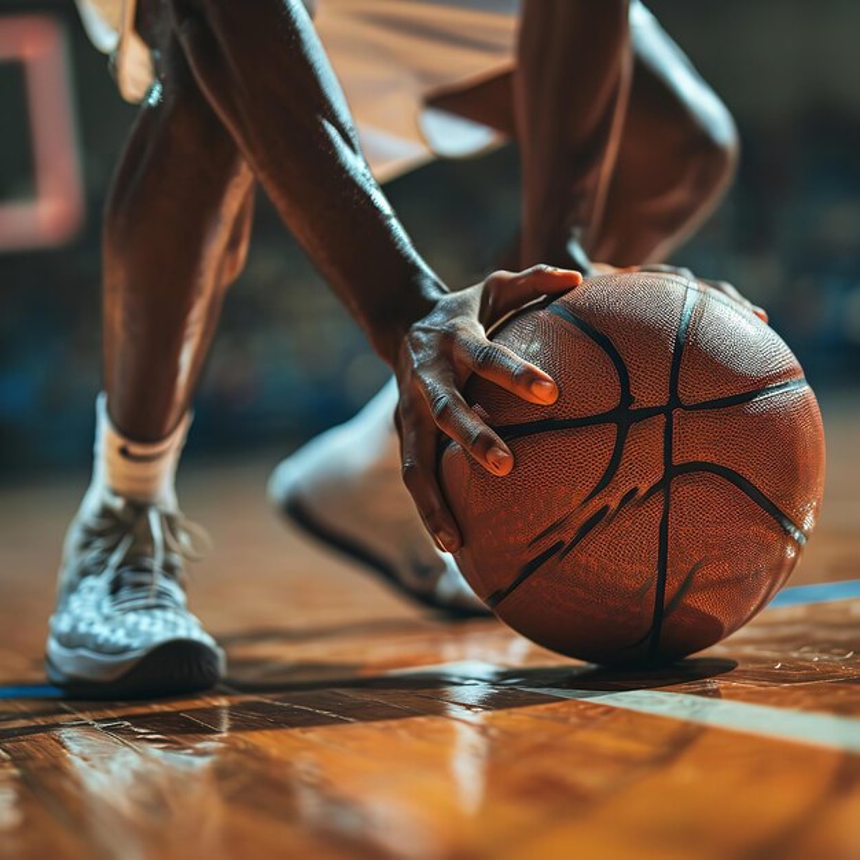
need width of the white sneaker at (370, 506)
0.3ft
Any idea how wide the white sock is?
0.3ft
How much is the width of the basketball at (640, 473)?
0.8ft
